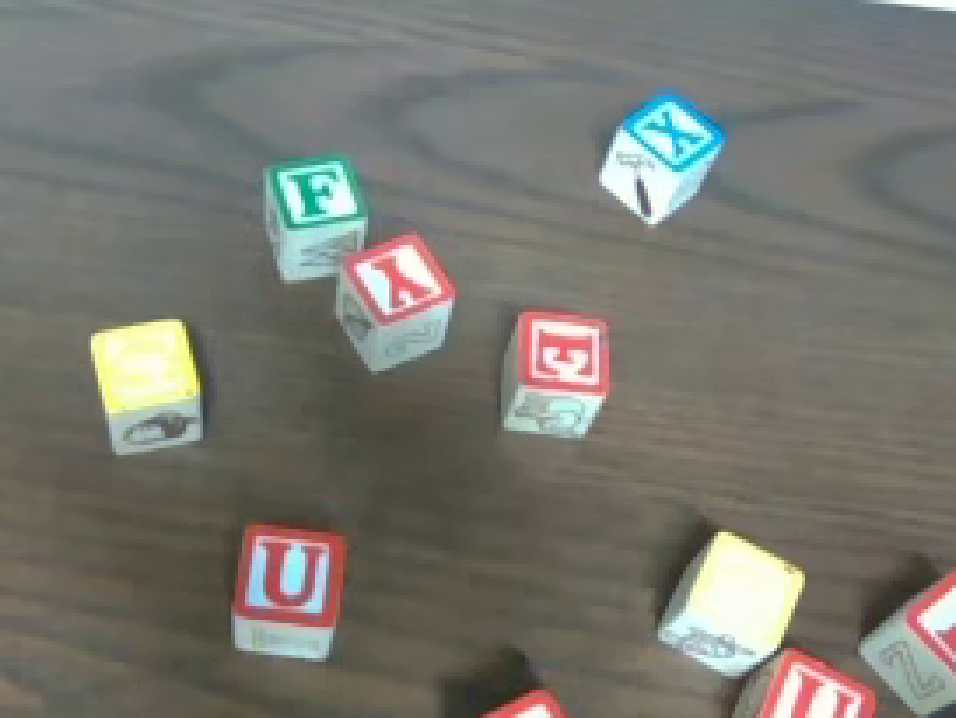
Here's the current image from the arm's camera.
Trading the positions of the baseball-face cube at pixel column 393, row 299 and the yellow block at pixel column 141, row 355, which of them, the yellow block at pixel column 141, row 355 or the baseball-face cube at pixel column 393, row 299, moves to the right?
a) the yellow block
b) the baseball-face cube
=> a
To line the yellow block at pixel column 141, row 355 up horizontally with the baseball-face cube at pixel column 393, row 299 in the image, which way should it not slide, left or right?
a) left
b) right
=> a
